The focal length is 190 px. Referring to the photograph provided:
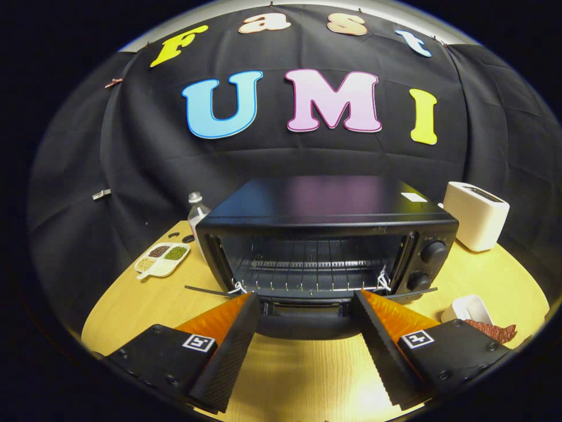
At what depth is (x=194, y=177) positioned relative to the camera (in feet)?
2.338

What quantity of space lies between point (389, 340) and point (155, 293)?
448mm

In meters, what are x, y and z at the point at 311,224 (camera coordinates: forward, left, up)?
(0.196, -0.031, -0.016)

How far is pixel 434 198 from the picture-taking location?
724mm

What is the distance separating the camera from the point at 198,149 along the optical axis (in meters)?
0.673

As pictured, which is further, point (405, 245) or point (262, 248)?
point (262, 248)

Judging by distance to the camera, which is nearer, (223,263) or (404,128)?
(223,263)

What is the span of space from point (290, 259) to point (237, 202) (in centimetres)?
15.4

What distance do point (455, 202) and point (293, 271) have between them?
0.516 m

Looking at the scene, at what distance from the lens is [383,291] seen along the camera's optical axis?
239 millimetres

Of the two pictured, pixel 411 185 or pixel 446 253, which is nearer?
pixel 446 253

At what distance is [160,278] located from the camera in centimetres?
37.1

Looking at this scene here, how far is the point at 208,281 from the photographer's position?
0.363 m

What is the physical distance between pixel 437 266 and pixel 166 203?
0.914m

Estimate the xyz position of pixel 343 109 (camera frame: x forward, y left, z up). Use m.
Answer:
(0.599, -0.220, 0.444)

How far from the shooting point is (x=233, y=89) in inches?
22.67

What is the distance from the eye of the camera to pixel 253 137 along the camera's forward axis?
0.661 meters

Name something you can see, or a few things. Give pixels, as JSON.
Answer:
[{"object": "toaster oven", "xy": [327, 246]}, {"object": "white dish", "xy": [467, 309]}, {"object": "bench", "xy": [298, 374]}]
